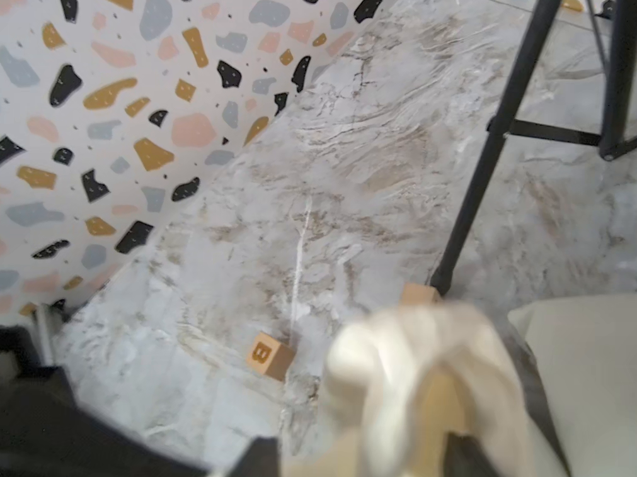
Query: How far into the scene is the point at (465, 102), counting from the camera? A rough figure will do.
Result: Approx. 18 inches
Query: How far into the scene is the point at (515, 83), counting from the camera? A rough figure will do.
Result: Approx. 9 inches
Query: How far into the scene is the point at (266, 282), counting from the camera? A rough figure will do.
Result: Approx. 19 inches
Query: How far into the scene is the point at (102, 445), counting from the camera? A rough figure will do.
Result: Approx. 5 inches
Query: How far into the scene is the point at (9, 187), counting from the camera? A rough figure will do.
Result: Approx. 22 inches
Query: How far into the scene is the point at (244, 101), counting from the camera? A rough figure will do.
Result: Approx. 26 inches
